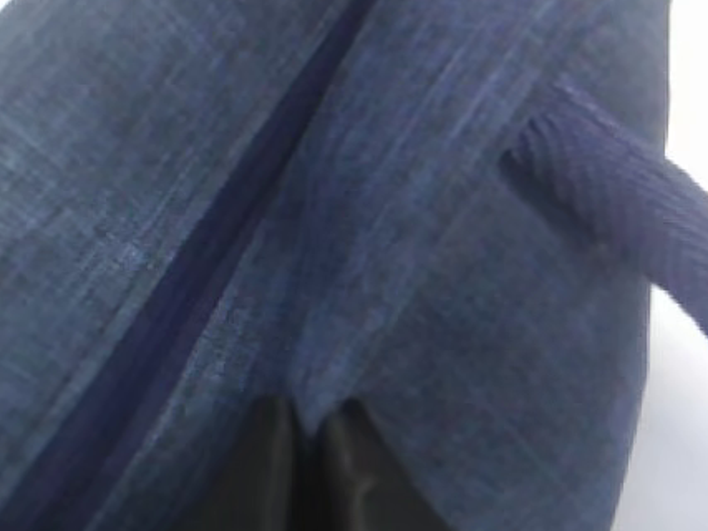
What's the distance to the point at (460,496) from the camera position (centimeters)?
12.6 centimeters

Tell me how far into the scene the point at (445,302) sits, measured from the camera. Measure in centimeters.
12.1 centimeters

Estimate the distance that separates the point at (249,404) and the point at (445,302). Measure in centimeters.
3.2 centimeters

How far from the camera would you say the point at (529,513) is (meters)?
0.134 meters

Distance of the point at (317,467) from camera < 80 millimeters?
no

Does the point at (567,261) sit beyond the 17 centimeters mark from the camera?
no

